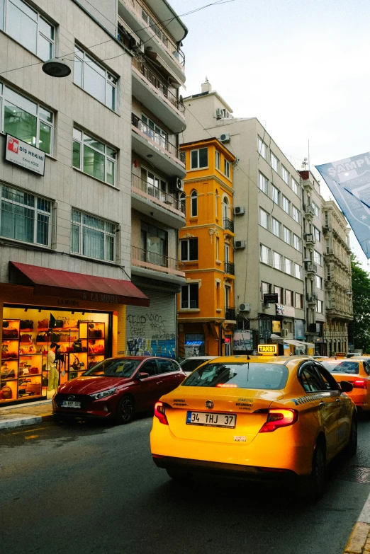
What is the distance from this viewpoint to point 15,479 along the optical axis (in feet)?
19.9

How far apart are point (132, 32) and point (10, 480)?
864 inches

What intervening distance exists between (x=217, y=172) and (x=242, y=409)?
3132 cm

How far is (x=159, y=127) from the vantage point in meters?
26.1

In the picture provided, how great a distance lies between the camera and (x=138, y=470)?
6469mm

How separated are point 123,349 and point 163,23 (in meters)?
17.6

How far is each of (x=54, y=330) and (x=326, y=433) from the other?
12.0 metres

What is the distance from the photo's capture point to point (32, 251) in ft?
48.7

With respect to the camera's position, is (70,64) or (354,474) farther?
(70,64)

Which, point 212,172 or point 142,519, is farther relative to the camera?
point 212,172

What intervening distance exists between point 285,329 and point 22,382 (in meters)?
31.4

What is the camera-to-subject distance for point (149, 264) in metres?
22.2

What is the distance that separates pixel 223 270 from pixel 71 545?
31.1 metres

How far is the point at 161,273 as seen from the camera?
2286 centimetres

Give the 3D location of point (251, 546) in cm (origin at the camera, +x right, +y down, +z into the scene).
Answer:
(55, 221, 405)

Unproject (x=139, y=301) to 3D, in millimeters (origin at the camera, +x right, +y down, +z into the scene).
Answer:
(-1690, 905, 18578)

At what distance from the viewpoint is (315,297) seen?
5409 centimetres

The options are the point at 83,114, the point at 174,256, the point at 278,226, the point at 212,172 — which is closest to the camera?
the point at 83,114

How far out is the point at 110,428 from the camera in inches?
400

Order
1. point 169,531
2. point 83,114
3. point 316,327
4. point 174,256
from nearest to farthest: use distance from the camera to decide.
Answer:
1. point 169,531
2. point 83,114
3. point 174,256
4. point 316,327

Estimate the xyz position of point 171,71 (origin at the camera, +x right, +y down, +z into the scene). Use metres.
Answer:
(-0.71, -11.15, 26.75)

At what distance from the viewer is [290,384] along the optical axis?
545 centimetres

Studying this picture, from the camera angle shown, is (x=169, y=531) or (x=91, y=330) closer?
(x=169, y=531)
